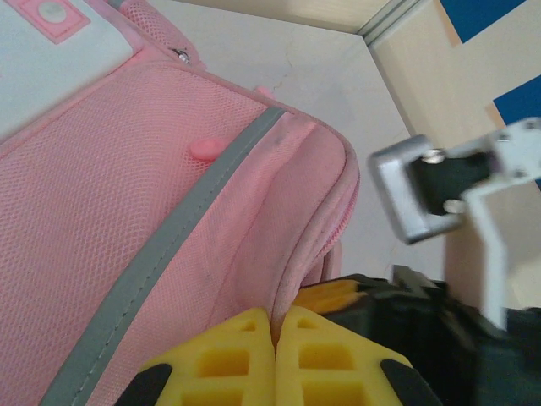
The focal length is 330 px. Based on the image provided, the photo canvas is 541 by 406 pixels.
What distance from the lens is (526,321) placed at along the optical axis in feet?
0.399

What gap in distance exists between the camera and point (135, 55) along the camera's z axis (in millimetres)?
201

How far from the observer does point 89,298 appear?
0.480 ft

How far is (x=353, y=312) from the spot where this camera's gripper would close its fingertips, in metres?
0.038

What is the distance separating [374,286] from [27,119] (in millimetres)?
188

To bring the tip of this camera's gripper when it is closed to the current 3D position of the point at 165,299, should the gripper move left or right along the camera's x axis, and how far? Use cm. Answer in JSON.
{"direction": "left", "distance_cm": 5.0}

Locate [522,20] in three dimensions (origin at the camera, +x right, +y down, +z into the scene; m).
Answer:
(0.386, -0.279, 0.506)

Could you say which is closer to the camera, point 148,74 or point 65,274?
point 65,274

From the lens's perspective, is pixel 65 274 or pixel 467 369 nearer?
pixel 467 369

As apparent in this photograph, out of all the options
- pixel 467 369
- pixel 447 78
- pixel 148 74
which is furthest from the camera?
pixel 447 78

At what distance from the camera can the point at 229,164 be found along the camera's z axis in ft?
0.554

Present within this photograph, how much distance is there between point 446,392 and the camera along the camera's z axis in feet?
0.348

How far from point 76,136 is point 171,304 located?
98 mm

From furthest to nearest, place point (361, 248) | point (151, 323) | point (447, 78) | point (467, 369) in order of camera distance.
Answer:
point (447, 78), point (361, 248), point (151, 323), point (467, 369)

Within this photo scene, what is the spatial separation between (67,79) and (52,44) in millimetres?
22

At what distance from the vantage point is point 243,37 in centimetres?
42.7

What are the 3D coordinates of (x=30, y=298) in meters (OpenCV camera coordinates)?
(-0.104, 0.041, 0.142)

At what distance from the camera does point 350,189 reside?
127 mm

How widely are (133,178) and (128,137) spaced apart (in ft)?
0.079

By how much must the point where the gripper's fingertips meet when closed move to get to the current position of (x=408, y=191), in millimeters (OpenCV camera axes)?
(51, -39, 33)

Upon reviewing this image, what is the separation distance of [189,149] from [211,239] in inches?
2.18

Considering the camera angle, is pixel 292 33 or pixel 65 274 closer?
pixel 65 274

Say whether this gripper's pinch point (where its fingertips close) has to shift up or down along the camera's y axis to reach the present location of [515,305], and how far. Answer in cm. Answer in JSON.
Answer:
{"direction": "down", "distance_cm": 15.4}

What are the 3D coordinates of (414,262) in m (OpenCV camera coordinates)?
(0.209, 0.087, 0.482)

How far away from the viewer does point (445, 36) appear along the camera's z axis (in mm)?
580

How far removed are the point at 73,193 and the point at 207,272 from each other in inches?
2.95

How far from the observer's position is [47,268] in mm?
148
